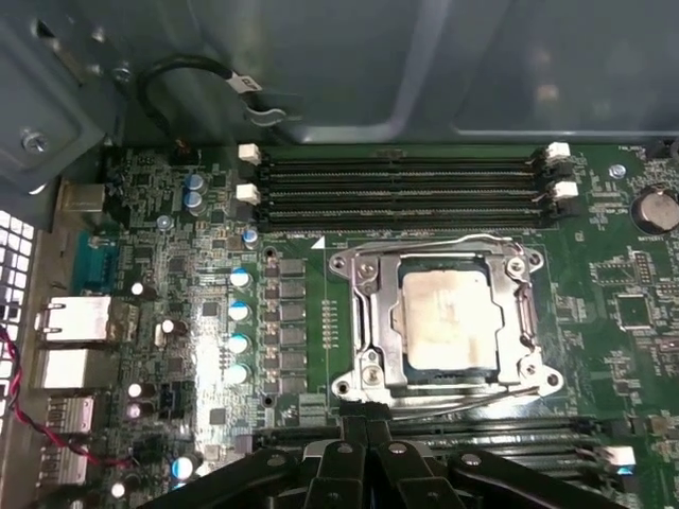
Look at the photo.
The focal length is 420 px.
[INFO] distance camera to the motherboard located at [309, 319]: 0.191 m
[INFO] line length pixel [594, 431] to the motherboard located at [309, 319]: 0.128 m
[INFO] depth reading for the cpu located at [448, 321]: 0.187 m
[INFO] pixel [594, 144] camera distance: 0.223 m
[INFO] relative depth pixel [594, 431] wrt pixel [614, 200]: -0.043 m
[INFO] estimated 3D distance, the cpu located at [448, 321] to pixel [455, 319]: 0.004 m
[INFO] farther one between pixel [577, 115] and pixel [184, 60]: pixel [577, 115]
